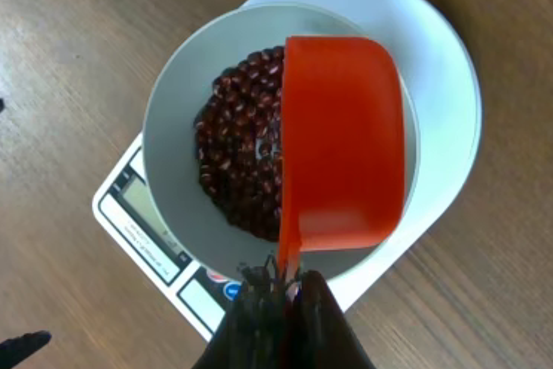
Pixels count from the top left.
The scoop at x=342, y=95 — how wide is it in reality? A rough figure will do. -> 0.03 m
Measure the scoop at x=342, y=95 for me, longest side. A rough figure will do. -> 0.06 m
How far does the camera sit from the scoop at x=342, y=95? A rough figure will do. -> 0.13 m
What depth would a depth sensor at the camera report for the bowl at x=253, y=29? A rough figure will do. -> 0.22 m
